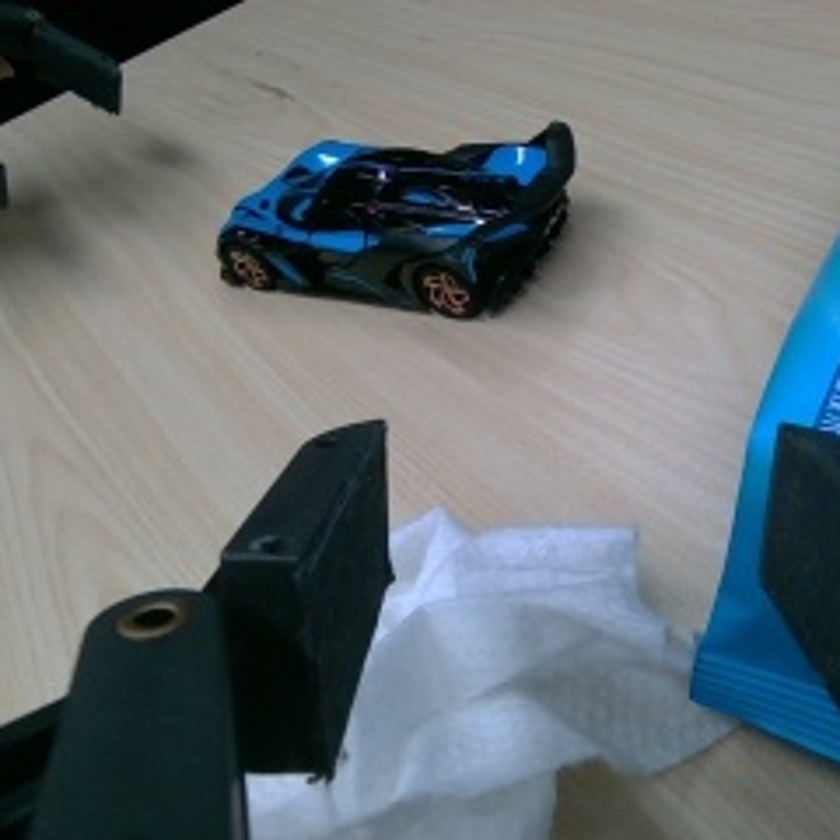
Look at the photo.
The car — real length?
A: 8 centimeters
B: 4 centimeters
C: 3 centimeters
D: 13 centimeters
D
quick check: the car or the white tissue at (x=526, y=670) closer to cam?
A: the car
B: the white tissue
B
